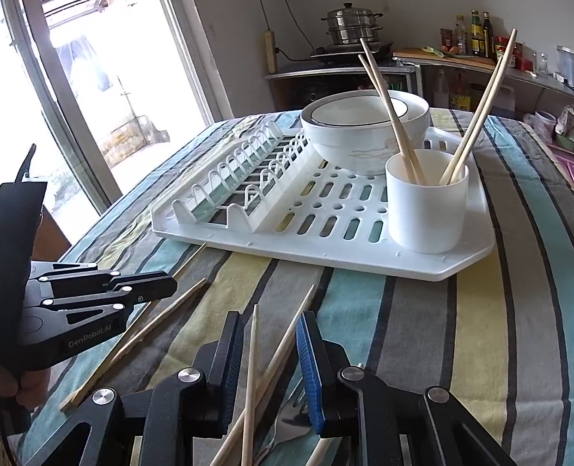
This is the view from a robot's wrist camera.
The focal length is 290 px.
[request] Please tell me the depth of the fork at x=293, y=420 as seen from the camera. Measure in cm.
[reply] 14.4 cm
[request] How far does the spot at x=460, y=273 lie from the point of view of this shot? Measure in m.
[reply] 0.199 m
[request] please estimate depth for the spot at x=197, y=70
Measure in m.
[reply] 1.081 m
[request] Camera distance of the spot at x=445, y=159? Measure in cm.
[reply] 20.6 cm
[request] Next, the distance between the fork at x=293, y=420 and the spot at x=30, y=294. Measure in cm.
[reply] 19.0 cm
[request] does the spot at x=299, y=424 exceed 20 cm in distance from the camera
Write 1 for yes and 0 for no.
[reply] 0
